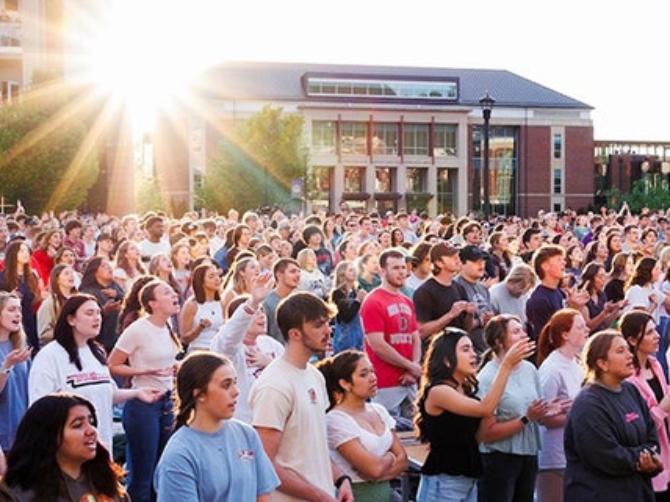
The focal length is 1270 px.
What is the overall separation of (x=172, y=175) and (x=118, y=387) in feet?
227

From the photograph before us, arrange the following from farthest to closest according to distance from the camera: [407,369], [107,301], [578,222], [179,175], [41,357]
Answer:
[179,175]
[578,222]
[107,301]
[407,369]
[41,357]

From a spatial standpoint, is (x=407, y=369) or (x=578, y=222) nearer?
(x=407, y=369)

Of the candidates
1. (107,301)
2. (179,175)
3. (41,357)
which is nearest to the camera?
(41,357)

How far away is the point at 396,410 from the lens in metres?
10.4

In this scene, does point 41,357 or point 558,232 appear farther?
point 558,232

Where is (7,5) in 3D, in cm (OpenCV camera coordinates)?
(-1267, -959, 5272)

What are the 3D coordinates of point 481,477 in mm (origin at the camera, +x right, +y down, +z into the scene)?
(901, 1404, 7752)

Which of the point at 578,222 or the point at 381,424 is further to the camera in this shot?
the point at 578,222

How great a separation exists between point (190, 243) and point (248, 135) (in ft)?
152

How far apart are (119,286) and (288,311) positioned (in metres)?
7.01

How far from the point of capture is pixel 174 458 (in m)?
5.43

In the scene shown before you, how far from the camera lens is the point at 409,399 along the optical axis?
10585 mm

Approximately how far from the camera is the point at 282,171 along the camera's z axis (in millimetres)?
63085

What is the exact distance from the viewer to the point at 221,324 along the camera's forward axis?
10592 mm

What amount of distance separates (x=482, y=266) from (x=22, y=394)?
5.24m

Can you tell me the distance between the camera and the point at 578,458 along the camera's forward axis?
700 centimetres

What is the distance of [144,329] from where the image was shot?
30.8 feet

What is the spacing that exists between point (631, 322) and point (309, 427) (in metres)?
2.46

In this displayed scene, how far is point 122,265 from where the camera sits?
585 inches

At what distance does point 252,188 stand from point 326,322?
52806 mm

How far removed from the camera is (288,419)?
632 cm

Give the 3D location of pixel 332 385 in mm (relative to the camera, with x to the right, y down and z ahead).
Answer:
(-7, 726, 6867)
